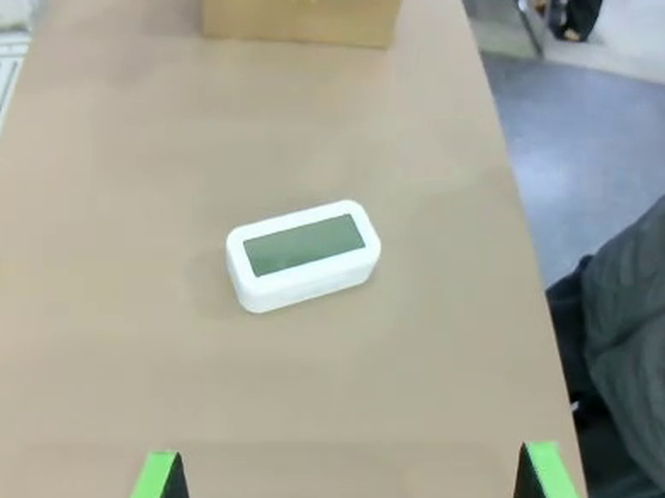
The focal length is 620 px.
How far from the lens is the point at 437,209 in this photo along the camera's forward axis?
664 millimetres

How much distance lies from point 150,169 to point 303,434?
319mm

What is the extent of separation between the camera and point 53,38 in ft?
2.356

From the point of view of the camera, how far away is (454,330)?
0.593 metres

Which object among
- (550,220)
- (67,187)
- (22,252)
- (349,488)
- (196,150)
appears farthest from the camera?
(550,220)

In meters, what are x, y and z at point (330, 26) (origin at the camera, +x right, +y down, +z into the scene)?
(-0.003, -0.282, 0.748)

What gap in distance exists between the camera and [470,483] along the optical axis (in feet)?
1.690

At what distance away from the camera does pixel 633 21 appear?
102.06 inches

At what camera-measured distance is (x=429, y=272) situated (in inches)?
24.47

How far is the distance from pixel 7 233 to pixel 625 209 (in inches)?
75.20

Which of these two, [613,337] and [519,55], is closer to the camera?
[613,337]

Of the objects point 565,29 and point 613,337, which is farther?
point 565,29

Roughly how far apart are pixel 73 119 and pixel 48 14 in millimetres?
213

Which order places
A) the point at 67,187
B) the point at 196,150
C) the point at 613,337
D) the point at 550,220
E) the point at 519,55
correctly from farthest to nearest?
the point at 519,55
the point at 550,220
the point at 613,337
the point at 196,150
the point at 67,187

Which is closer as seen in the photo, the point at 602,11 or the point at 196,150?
the point at 196,150

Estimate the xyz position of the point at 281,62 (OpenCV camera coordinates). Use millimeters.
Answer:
(-64, -233, 745)

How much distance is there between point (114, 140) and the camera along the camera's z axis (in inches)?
25.49

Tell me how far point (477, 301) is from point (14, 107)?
0.568 meters

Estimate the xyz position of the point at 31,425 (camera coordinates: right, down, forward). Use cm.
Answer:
(-26.4, 15.1, 48.0)

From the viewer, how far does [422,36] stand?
81.7 cm

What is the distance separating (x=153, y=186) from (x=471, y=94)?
0.415 meters

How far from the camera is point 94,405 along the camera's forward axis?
0.500 metres

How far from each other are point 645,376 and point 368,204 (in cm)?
37.8
